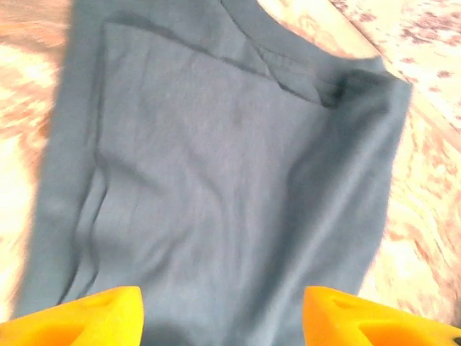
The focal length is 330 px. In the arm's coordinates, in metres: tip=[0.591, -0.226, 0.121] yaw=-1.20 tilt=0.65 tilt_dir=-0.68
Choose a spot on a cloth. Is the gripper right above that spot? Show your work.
Cloth: pixel (222, 188)
Spot straight below the gripper: (125, 229)
Error right in the picture ≈ 0.057 m
Error up in the picture ≈ 0.015 m
Picture right, in the arm's axes = (cos(yaw), sin(yaw)) = (cos(-1.20), sin(-1.20)) = (0.362, -0.932)
Picture up, in the arm's axes = (-sin(yaw), cos(yaw)) = (0.932, 0.362)
Move = error right × picture right + error up × picture up = 0.057 × (0.362, -0.932) + 0.015 × (0.932, 0.362) = (0.035, -0.048) m
Goal = tip + move = (0.591, -0.226) + (0.035, -0.048) = (0.626, -0.274) m
Distance to move = √(0.035² + (-0.048)²) = 0.059 m
Lined up (within 0.02 m)? 0.059 ≥ 0.02, so no
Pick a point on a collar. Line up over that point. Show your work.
Collar: pixel (281, 57)
Spot straight below the gripper: (125, 229)
Error right in the picture ≈ 0.097 m
Error up in the picture ≈ 0.093 m
Picture right, in the arm's axes = (cos(yaw), sin(yaw)) = (cos(-1.20), sin(-1.20)) = (0.362, -0.932)
Picture up, in the arm's axes = (-sin(yaw), cos(yaw)) = (0.932, 0.362)
Move = error right × picture right + error up × picture up = 0.097 × (0.362, -0.932) + 0.093 × (0.932, 0.362) = (0.122, -0.057) m
Goal = tip + move = (0.591, -0.226) + (0.122, -0.057) = (0.713, -0.283) m
Distance to move = √(0.122² + (-0.057)²) = 0.135 m
Lined up before moving (within 0.02 m)? 0.135 ≥ 0.02, so no
